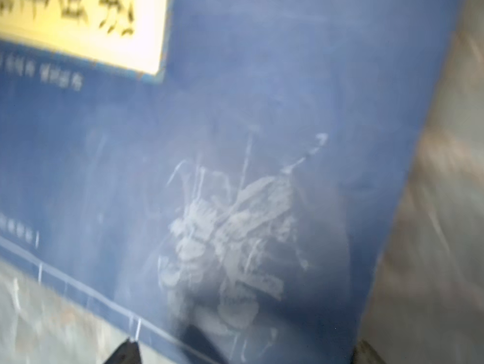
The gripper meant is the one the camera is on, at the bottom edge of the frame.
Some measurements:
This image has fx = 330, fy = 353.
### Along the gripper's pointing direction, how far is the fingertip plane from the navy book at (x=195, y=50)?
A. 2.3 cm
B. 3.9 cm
B. 3.9 cm

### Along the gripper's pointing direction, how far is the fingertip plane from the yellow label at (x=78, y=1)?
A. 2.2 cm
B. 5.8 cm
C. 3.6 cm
B. 5.8 cm

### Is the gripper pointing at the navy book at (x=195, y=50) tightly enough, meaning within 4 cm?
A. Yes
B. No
B. No

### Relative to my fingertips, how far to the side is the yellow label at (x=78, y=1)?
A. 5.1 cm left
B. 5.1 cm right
A. 5.1 cm left

